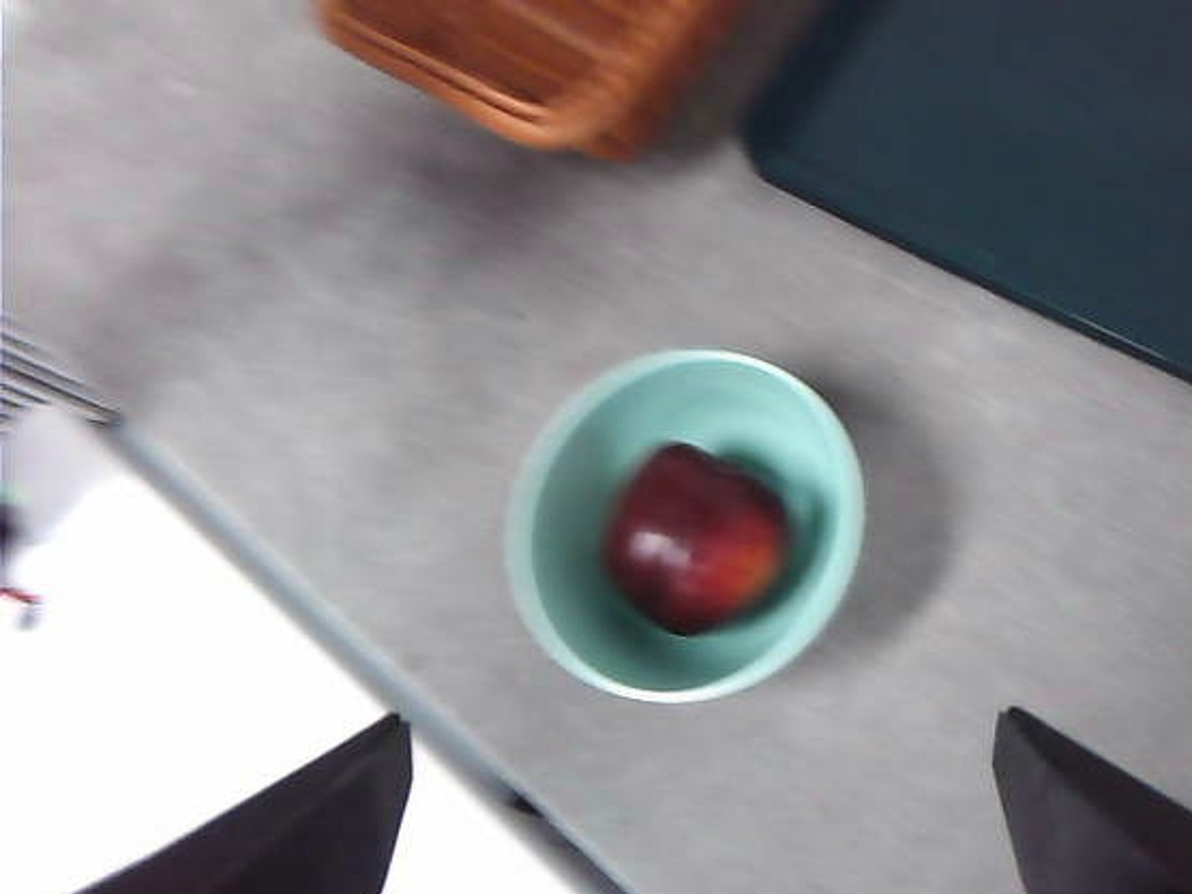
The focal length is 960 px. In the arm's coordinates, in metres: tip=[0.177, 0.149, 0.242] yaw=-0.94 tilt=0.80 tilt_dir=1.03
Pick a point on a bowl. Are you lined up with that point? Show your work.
Bowl: at (562, 582)
Where the gripper would land, going straight down: (949, 826)
Gap right in the picture ≈ -0.117 m
Gap up in the picture ≈ 0.077 m
Picture right, in the arm's axes = (cos(yaw), sin(yaw)) = (cos(-0.94), sin(-0.94)) = (0.590, -0.808)
Picture up, in the arm's axes = (-sin(yaw), cos(yaw)) = (0.808, 0.590)
Move = gap right · picture right + gap up · picture up = -0.117 · (0.590, -0.808) + 0.077 · (0.808, 0.590) = (-0.007, 0.140) m
Goal = tip + move = (0.177, 0.149) + (-0.007, 0.140) = (0.170, 0.289) m
Distance to move = √((-0.007)² + 0.140²) = 0.140 m
Lined up (within 0.02 m)? 0.140 ≥ 0.02, so no
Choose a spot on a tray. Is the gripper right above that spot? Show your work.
Tray: at (1115, 194)
Where the gripper would land, going straight down: (949, 826)
Gap right in the picture ≈ 0.076 m
Gap up in the picture ≈ 0.217 m
Picture right, in the arm's axes = (cos(yaw), sin(yaw)) = (cos(-0.94), sin(-0.94)) = (0.590, -0.808)
Picture up, in the arm's axes = (-sin(yaw), cos(yaw)) = (0.808, 0.590)
Move = gap right · picture right + gap up · picture up = 0.076 · (0.590, -0.808) + 0.217 · (0.808, 0.590) = (0.220, 0.067) m
Goal = tip + move = (0.177, 0.149) + (0.220, 0.067) = (0.397, 0.216) m
Distance to move = √(0.220² + 0.067²) = 0.230 m
Lined up (within 0.02 m)? 0.230 ≥ 0.02, so no
